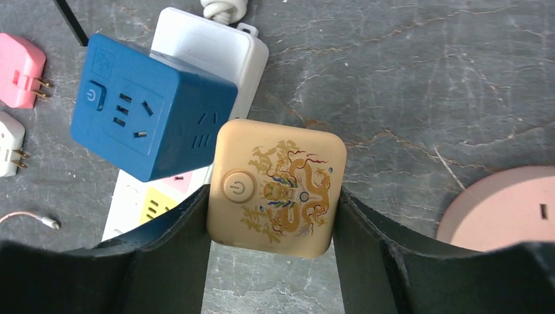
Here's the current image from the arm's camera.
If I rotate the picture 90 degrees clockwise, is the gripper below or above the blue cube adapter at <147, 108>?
below
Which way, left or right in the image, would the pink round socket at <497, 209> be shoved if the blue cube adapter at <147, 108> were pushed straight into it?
right
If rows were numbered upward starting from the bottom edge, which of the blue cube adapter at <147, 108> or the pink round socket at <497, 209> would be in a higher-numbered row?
the blue cube adapter
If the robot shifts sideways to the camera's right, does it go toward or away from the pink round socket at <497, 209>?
toward
